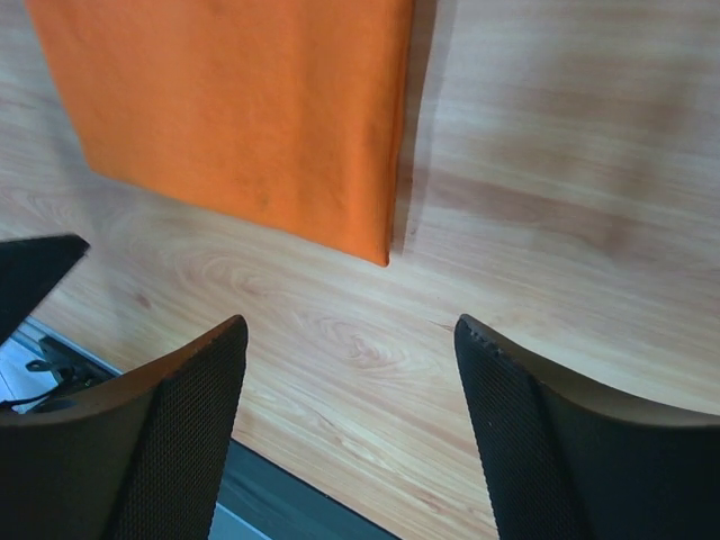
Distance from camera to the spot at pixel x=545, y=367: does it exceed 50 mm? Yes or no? Yes.
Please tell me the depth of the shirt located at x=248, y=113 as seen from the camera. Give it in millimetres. 181 mm.
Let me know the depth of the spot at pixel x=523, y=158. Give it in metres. 0.15 m.
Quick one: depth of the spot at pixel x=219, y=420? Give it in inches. 5 in.
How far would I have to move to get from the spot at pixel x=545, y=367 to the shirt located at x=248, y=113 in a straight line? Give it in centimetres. 15 cm.
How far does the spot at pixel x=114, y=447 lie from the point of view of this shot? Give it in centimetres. 7 cm.
